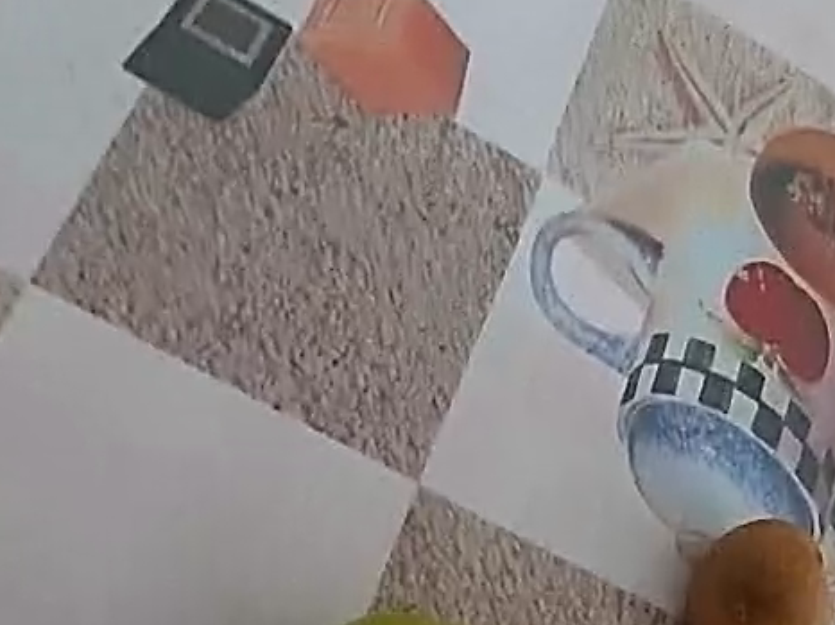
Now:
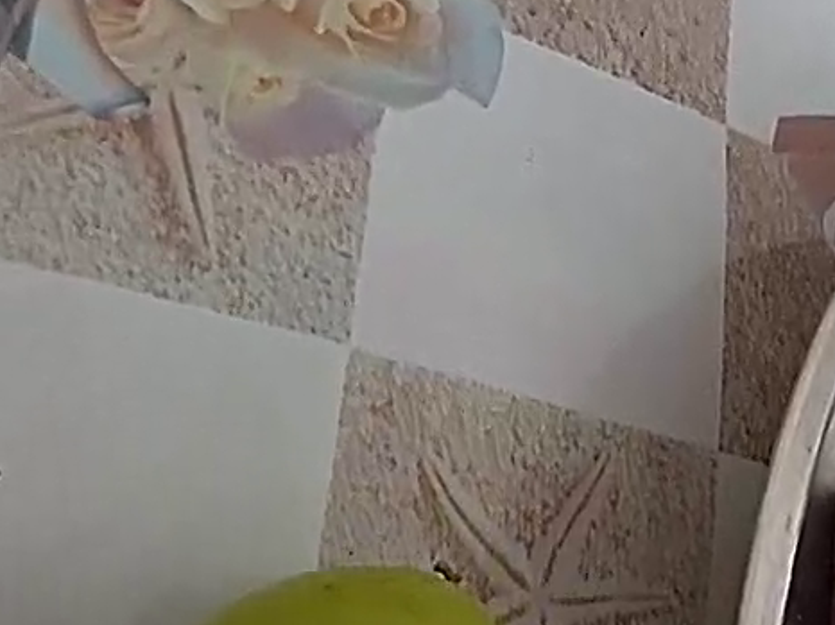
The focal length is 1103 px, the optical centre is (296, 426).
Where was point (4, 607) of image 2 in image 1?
out of view
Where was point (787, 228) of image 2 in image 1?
out of view
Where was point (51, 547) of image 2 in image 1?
out of view
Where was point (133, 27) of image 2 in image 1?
out of view
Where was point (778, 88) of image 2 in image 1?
out of view
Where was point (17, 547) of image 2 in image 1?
out of view
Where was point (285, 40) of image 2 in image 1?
out of view
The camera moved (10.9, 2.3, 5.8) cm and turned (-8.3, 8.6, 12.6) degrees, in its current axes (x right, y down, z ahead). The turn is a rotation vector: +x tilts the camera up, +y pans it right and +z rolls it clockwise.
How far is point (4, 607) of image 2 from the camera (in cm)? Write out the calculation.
In image 1: out of view, so can't triangulate
Estimated depth ≈ 12.9 cm
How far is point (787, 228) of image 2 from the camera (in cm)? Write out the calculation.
In image 1: out of view, so can't triangulate
Estimated depth ≈ 18.6 cm
